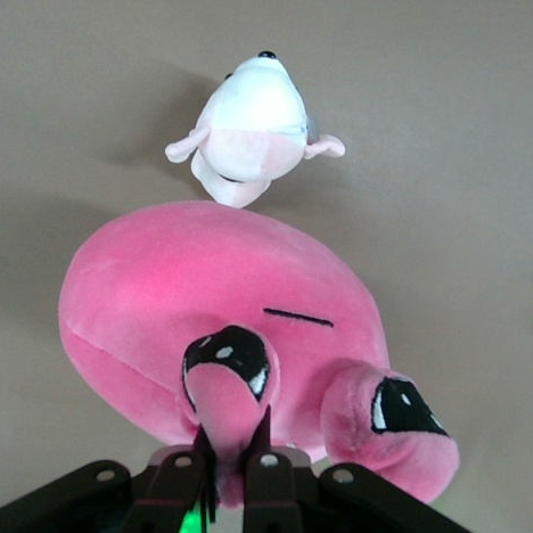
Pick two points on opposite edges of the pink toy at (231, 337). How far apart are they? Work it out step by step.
True size ~ 18.1 cm
Opposite edges: (105, 226), (405, 490)
Apparent size = sqrt((405 - 105)**2 + (490 - 226)**2) = 400 px
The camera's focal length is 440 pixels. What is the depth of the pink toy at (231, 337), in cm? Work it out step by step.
Distance from the camera = focal length * true size / apparent size = 440 * 18.1 / 400 = 19.9 cm
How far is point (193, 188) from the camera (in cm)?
53.4
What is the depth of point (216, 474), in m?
0.131
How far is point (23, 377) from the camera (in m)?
0.549
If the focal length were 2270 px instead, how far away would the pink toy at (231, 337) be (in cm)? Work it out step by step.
Distance from the camera = focal length * true size / apparent size = 2270 * 18.1 / 400 = 102.7 cm
